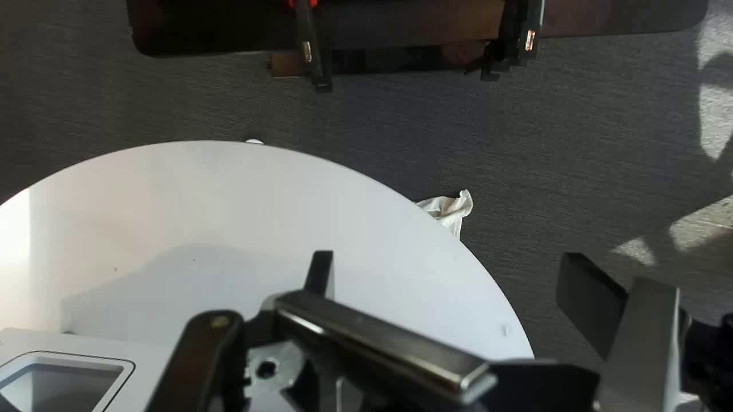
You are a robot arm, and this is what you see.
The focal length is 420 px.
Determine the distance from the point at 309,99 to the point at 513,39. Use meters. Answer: About 0.90 m.
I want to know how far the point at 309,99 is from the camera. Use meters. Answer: About 1.25 m.
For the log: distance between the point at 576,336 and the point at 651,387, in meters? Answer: About 1.58 m.
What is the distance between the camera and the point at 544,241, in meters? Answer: About 1.37 m.
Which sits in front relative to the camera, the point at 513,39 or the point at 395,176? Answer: The point at 513,39.
